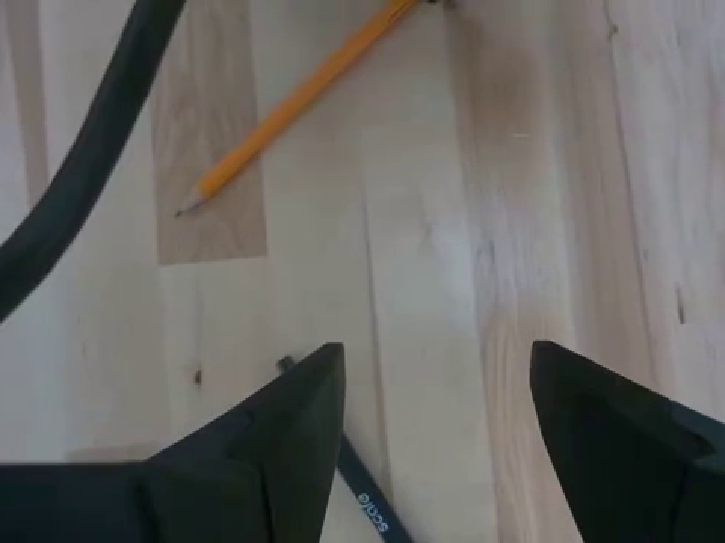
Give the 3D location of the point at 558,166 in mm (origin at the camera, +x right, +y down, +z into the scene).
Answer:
(88, -47, 215)

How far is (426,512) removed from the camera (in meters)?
0.205

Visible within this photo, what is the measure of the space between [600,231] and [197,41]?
197 millimetres

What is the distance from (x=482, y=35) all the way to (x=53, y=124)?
0.629ft

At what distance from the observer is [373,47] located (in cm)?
21.8

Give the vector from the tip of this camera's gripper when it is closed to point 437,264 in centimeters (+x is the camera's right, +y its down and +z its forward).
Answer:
(1.6, -2.2, 10.4)

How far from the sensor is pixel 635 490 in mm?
66

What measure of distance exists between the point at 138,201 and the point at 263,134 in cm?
6.0

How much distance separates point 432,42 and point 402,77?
0.071 ft

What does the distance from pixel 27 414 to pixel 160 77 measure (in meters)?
0.152

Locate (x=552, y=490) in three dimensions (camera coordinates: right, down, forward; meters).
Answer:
(0.082, 0.095, 0.205)

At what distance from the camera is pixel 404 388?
208mm

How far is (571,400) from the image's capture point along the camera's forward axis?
0.084 m

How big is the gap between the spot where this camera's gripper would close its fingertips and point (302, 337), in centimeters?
11.0

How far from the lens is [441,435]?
20.7 centimetres

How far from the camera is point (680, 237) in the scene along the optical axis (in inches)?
8.36

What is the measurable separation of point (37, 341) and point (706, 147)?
1.004 ft

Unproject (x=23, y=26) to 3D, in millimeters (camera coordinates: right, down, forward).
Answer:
(-146, -106, 219)

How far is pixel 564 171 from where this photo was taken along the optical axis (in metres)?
0.215

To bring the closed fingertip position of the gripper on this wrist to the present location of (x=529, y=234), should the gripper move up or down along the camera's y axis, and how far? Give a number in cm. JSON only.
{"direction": "up", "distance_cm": 3.5}

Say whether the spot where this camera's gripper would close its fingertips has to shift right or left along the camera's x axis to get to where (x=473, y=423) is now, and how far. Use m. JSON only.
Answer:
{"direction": "right", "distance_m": 0.031}

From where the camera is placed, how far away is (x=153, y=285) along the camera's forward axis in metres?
0.211
